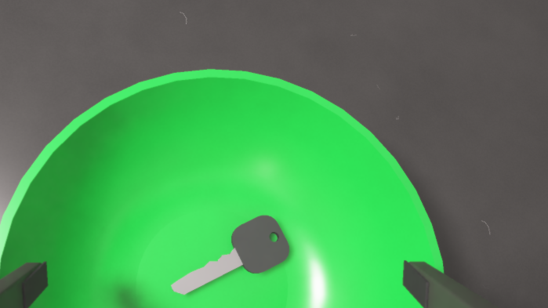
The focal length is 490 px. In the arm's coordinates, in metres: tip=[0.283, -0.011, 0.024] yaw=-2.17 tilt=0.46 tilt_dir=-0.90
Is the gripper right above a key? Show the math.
Key: at (244, 253)
Spot straight below the gripper: (207, 279)
Gap right in the picture ~ 0.014 m
Gap up in the picture ~ 0.011 m
Picture right, in the arm's axes = (cos(yaw), sin(yaw)) = (cos(-2.17), sin(-2.17)) = (-0.564, -0.826)
Picture up, in the arm's axes = (-sin(yaw), cos(yaw)) = (0.826, -0.564)
Move = gap right * picture right + gap up * picture up = 0.014 * (-0.564, -0.826) + 0.011 * (0.826, -0.564) = (0.001, -0.018) m
New position = tip + move = (0.283, -0.011) + (0.001, -0.018) = (0.284, -0.029) m
Length of the move = sqrt(0.001**2 + (-0.018)**2) = 0.018 m
Lined up (within 0.02 m)? 0.018 < 0.02, so yes
